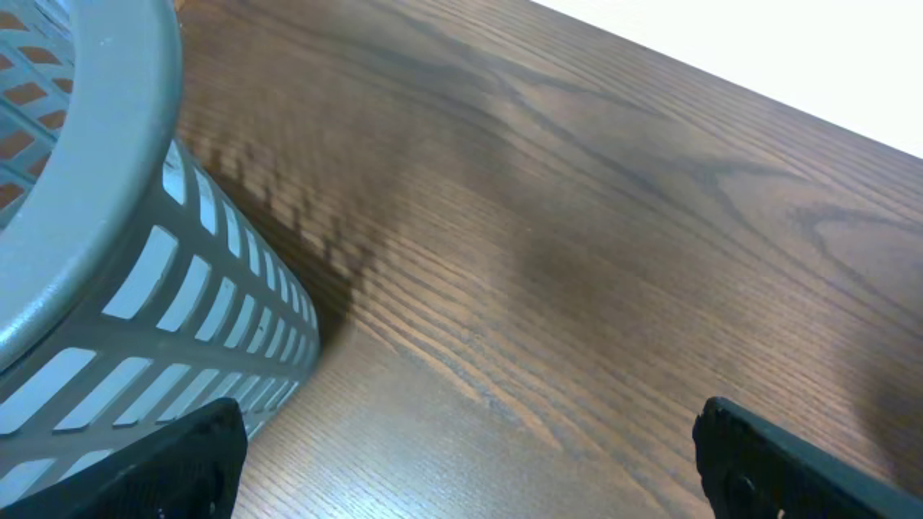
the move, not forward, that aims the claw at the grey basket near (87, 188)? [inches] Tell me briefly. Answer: Move 3.2 in left and 1.6 in up to align with the grey basket near (87, 188).
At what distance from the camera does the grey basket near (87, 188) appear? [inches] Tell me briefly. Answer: Estimated at 4.0 in.
